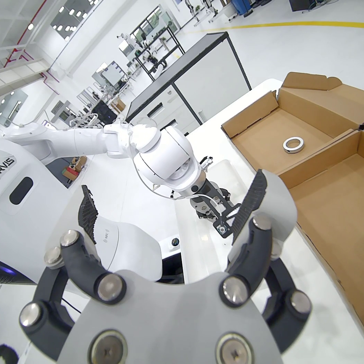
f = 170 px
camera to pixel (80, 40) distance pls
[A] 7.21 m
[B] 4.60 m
[B]
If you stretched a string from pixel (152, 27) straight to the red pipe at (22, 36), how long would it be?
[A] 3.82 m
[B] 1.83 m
[A]
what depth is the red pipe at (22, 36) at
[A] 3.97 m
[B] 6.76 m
[A]
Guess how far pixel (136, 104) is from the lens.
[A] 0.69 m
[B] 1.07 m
[B]
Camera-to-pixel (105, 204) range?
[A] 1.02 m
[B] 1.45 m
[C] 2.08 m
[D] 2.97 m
[D]
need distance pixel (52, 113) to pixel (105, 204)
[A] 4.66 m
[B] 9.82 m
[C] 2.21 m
[A]
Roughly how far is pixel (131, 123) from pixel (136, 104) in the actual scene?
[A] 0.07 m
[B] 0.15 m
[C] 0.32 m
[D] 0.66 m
[B]
